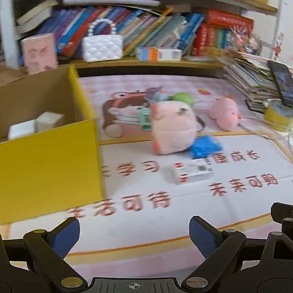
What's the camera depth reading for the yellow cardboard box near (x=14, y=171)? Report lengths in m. 0.185 m
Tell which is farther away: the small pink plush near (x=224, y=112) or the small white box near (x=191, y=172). The small pink plush
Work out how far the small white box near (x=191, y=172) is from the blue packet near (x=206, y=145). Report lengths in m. 0.064 m
